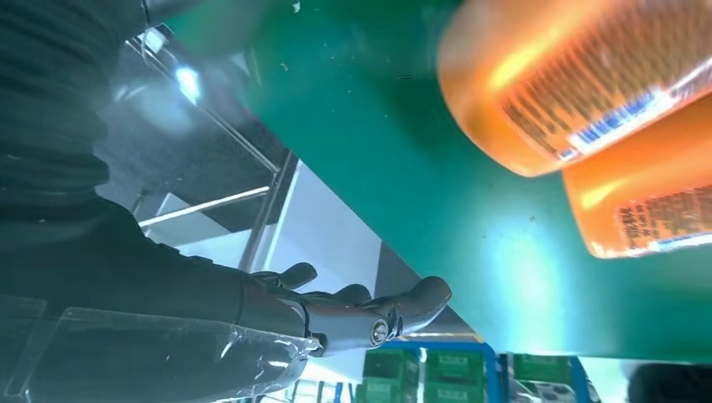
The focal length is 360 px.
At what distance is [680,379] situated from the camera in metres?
0.56

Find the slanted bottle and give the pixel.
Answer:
(580, 80)
